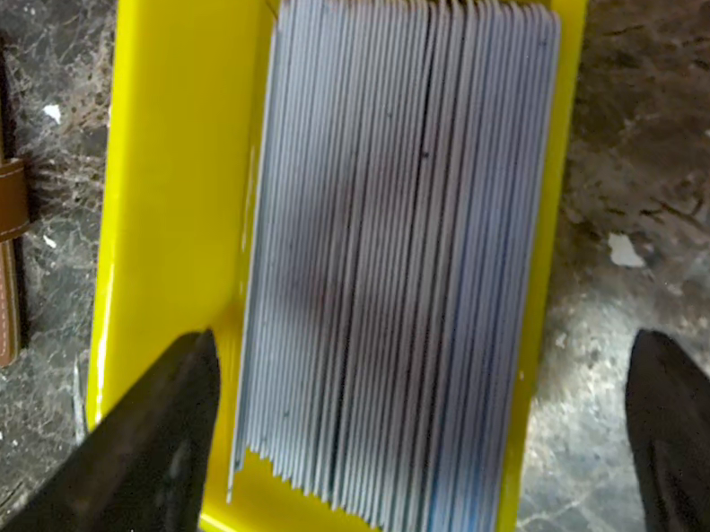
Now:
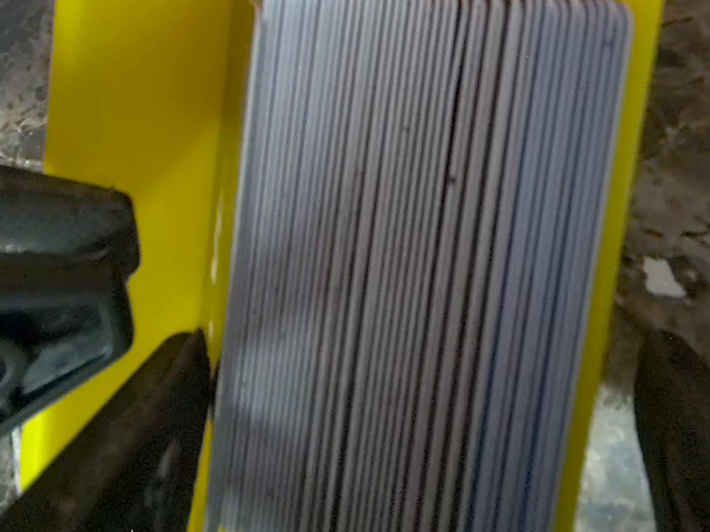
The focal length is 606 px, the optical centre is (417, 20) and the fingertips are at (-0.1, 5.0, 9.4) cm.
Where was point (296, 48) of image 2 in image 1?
[304, 54]
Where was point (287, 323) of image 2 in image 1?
[298, 273]
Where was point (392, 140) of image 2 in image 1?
[379, 124]
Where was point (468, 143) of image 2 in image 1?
[436, 125]
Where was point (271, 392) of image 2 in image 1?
[286, 330]
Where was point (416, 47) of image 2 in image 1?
[396, 51]
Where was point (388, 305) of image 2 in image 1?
[377, 255]
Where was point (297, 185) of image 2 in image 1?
[306, 161]
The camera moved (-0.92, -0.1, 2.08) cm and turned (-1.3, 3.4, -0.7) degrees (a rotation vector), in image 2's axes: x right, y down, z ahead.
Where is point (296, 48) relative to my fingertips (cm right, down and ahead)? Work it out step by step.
Same point in image 1: (304, 54)
Lens distortion: small
Without the rotation = (304, 54) rotated by (1.3, -3.4, 0.7) degrees = (266, 39)
Parallax in x = 266 - 296 = -30 px
Pixels from centre = 266 - 417 = -151 px
Depth = (focal length · move right - pixels from centre · move ahead) / parallax = (606 · (-0.92) - (-151) · 2.08) / (-30) = (-557.52 - (-314.08)) / (-30) = -243.44 / (-30) = 8.1 cm
Right of the camera = (x - centre x) · depth / focal length = (296 - 417) · 8.1 / 606 = -1.6 cm
Down from the camera = (y - centre y) · depth / focal length = (48 - 20) · 8.1 / 606 = 0.4 cm
From the fingertips = (right, down, depth) - fingertips = (-1.6, 0.4, 8.1) - (-0.1, 5.0, 9.4) = (-1.5, -4.6, -1.3) cm
Between the fingers? no
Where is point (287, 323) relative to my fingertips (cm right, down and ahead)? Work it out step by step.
Same point in image 1: (298, 273)
Lens distortion: small
Without the rotation = (298, 273) rotated by (1.3, -3.4, 0.7) degrees = (258, 259)
Parallax in y = 259 - 323 = -64 px
Pixels from centre = 259 - 20 = 239 px
Depth = (focal length · move down - pixels from centre · move ahead) / parallax = (606 · (-0.1) - 239 · 2.08) / (-64) = (-60.6 - 497.12) / (-64) = -557.72 / (-64) = 8.7 cm
Right of the camera ≈ -1.9 cm
Down from the camera ≈ 4.1 cm
From the fingertips = (right, down, depth) - fingertips = (-1.9, 4.1, 8.7) - (-0.1, 5.0, 9.4) = (-1.8, -0.9, -0.7) cm
Between the fingers? maybe
